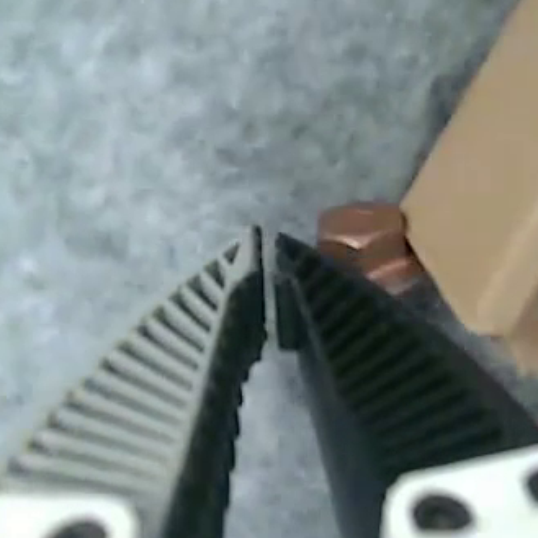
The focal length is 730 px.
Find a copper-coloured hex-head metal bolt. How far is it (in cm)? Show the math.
Location: (358, 233)
Endpoints: (357, 269), (395, 204)
Size in pixels = sqrt((395 - 357)^2 + (269 - 204)^2) = 75 px
Real size: about 1.2 cm
Depth = focal length * real size / size in pixels = 730 * 1.2 / 75 = 11.7 cm
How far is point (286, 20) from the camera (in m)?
0.115
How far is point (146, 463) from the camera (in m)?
0.079
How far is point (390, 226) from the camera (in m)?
0.116
